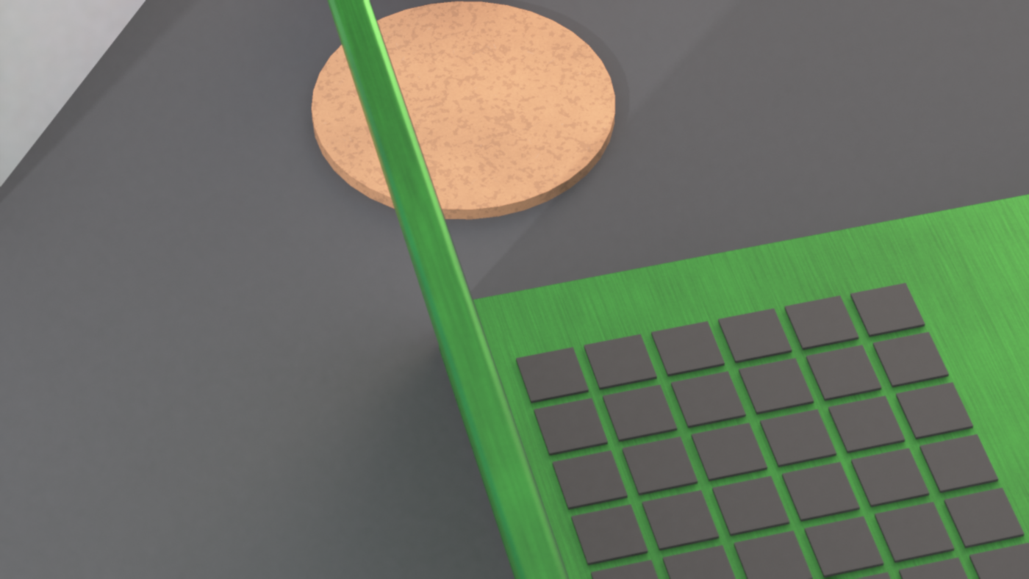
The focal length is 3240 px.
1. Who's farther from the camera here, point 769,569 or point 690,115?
Point 690,115
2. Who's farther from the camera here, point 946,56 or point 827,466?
Point 946,56
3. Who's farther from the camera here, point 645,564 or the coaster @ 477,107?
The coaster @ 477,107
